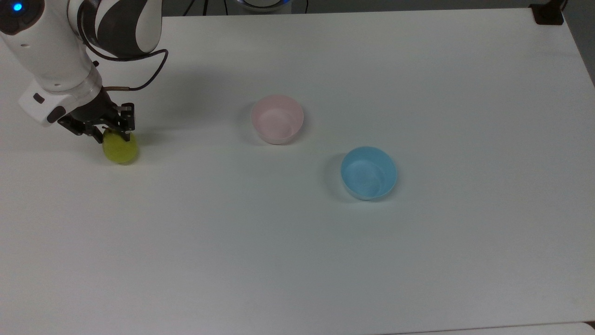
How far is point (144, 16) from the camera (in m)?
0.604
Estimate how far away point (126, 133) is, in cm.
84.8
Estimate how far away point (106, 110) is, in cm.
74.5
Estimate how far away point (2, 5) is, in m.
0.544
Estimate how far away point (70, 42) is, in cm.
59.8
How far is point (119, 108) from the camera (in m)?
0.778
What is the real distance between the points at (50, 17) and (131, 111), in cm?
24.8
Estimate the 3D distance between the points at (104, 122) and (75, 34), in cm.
19.1
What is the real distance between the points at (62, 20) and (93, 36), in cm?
4.4
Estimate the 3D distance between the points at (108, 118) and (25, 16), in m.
0.264
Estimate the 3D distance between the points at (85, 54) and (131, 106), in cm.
14.4
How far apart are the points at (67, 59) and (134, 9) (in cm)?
12.3
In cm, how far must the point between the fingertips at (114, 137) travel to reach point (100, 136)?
2.7
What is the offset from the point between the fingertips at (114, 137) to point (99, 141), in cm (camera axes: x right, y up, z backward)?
-2.4, -0.9, 1.4
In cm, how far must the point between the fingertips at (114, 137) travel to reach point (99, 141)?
3.0
